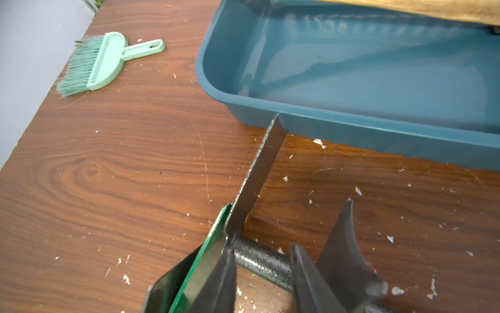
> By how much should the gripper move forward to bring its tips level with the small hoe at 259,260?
0.032 meters
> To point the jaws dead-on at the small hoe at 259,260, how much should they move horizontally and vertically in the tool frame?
left: 0.005 meters; down: 0.047 meters
